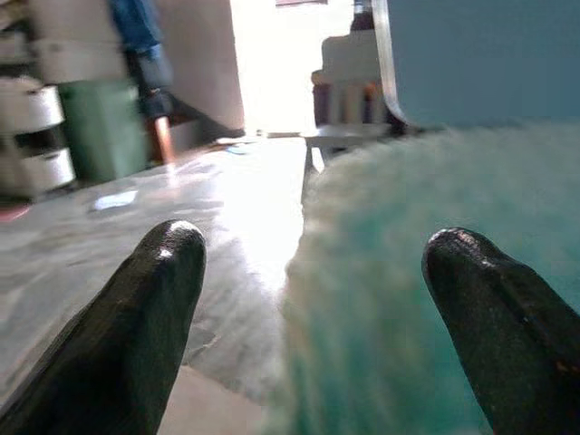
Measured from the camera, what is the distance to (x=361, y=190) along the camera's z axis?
17.7cm

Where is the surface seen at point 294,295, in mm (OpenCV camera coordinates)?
(1, 30, 141)

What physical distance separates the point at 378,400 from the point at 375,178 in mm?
108

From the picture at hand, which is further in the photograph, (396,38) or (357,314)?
(396,38)

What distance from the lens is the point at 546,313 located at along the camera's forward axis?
64mm

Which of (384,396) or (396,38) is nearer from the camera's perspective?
(384,396)

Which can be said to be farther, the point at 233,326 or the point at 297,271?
the point at 233,326

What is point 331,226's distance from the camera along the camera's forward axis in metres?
0.17

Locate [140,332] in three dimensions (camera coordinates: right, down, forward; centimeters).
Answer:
(-2.6, 2.0, 6.3)

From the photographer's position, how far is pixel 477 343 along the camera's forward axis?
78mm

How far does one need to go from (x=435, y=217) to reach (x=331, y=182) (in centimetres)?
6.6

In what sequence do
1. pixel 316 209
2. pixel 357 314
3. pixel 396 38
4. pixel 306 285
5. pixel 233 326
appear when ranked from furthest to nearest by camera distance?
pixel 233 326, pixel 396 38, pixel 316 209, pixel 306 285, pixel 357 314

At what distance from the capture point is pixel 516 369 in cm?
6.6

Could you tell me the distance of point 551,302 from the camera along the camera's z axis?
0.07m

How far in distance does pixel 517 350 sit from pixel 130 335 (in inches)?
2.65

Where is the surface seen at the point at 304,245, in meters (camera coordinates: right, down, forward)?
(0.005, 0.012, 0.164)

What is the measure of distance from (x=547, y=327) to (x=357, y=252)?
3.26 inches

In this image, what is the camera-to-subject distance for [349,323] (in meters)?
0.12

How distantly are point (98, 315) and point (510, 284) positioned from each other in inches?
2.99

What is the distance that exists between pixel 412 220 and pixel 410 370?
0.06 meters

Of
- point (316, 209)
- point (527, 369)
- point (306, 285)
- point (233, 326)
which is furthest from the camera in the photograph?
point (233, 326)

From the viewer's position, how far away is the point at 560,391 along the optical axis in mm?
61

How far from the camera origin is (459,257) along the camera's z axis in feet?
0.29
